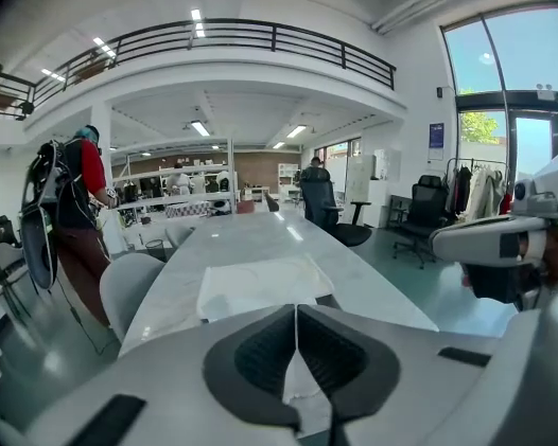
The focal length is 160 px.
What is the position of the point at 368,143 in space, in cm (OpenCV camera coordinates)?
(228.0, -209.7, 353.7)

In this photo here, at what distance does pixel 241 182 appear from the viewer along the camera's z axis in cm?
525.2

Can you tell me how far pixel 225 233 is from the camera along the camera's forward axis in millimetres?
794

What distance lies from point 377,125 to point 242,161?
408.7 centimetres

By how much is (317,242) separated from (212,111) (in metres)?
3.998

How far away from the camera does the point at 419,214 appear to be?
5.961 feet

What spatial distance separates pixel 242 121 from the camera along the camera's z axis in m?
3.857

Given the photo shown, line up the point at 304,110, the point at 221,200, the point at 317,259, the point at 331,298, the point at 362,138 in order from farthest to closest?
1. the point at 362,138
2. the point at 304,110
3. the point at 221,200
4. the point at 317,259
5. the point at 331,298

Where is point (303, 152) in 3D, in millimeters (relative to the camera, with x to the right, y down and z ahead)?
(804, -2391, 5068)

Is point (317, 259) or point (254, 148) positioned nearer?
point (317, 259)

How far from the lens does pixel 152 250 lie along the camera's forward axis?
1777 millimetres

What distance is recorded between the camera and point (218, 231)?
82.5cm

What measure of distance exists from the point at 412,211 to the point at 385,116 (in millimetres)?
2143

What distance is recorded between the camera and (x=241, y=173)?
5.180 meters

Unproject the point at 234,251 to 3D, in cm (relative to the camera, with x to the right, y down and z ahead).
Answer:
(-16.8, 10.8, 59.7)

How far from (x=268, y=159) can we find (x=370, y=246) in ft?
13.822

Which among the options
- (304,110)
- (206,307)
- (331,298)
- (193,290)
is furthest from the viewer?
(304,110)

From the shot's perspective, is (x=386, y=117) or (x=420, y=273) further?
(x=386, y=117)

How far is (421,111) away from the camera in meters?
2.043

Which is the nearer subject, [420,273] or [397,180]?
[420,273]

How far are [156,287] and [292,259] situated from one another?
0.390 metres

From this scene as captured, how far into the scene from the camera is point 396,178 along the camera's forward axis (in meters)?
2.867

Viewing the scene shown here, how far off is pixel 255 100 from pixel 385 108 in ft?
8.493
